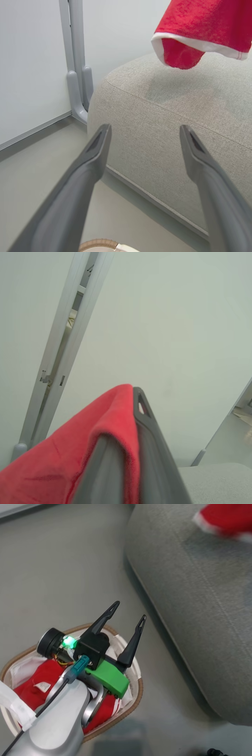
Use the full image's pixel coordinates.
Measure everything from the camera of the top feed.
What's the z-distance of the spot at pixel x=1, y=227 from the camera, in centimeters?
43.6
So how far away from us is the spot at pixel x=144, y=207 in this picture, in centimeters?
49.7
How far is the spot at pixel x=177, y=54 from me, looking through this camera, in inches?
11.3
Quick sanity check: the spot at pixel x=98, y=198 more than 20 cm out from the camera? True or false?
True
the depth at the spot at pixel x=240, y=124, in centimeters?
26.9
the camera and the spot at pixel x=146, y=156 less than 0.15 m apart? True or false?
False
